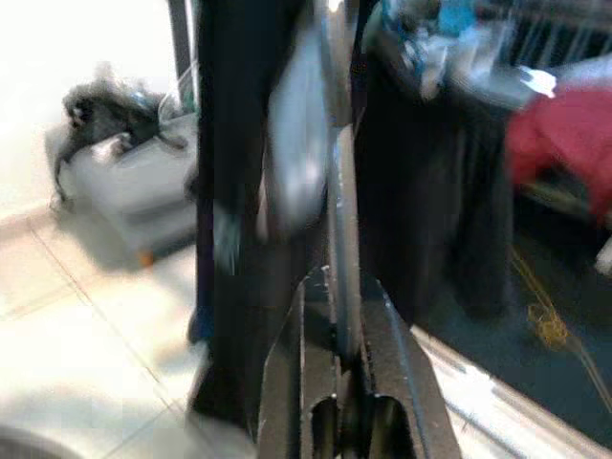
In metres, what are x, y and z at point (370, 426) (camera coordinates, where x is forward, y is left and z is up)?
(0.066, -0.011, -0.034)

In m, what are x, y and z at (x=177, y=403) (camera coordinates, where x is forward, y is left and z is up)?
(0.967, 0.326, -0.447)

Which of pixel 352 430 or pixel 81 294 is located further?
pixel 81 294

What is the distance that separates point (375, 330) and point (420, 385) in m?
0.013

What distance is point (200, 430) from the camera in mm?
911

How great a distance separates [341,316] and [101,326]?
4.214 feet

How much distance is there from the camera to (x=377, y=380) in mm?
66

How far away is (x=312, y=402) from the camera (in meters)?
0.062

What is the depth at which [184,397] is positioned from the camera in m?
0.971

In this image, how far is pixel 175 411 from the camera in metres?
0.950

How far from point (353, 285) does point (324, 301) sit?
1.1 centimetres

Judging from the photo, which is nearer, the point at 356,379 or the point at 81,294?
the point at 356,379

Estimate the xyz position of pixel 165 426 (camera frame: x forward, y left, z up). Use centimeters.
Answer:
(92.1, 33.8, -48.3)

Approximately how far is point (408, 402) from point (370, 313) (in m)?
0.019

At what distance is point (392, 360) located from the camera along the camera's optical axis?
6.9 centimetres

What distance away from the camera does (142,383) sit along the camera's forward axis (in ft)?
3.297

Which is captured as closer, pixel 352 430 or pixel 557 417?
pixel 352 430

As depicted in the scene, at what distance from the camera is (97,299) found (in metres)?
1.251

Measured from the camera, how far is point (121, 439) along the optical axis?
0.898m

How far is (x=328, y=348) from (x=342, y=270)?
0.047 ft
